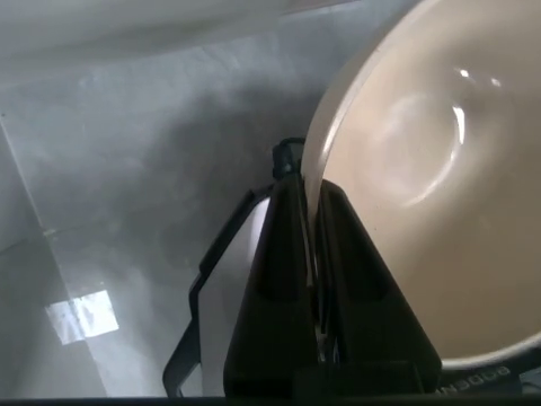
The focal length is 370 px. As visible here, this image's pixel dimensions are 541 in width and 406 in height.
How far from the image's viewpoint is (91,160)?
607mm

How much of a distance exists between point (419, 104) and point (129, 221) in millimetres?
578

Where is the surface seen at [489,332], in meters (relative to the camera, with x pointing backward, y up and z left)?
(-0.143, -0.052, -0.088)

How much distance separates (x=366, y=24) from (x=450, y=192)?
54.9 cm

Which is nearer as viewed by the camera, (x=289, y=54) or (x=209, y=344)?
(x=209, y=344)

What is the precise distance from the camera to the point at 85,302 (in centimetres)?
66.1

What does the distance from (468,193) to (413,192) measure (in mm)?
29

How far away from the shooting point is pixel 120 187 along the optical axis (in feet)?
2.044

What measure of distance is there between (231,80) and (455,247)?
0.519 metres

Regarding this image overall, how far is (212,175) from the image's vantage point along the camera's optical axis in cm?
64.0

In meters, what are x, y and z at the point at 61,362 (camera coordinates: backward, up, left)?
(-0.598, -0.262, 0.343)

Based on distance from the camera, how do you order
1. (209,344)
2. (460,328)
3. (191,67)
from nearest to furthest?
(460,328) < (209,344) < (191,67)

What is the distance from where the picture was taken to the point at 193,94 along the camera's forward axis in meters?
0.607

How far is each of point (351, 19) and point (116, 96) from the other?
0.409m

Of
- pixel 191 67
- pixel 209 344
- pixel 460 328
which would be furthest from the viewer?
pixel 191 67

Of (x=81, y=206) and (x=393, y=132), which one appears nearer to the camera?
(x=393, y=132)

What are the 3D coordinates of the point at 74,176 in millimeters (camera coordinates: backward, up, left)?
(-608, 43, 323)

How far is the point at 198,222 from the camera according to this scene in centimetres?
65.5

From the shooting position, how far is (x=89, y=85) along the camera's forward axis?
58.1cm

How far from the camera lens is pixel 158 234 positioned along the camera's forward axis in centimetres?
65.0

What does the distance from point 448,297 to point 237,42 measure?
554 mm

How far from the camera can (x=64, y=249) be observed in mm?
634

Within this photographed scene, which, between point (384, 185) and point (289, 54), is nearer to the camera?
point (384, 185)
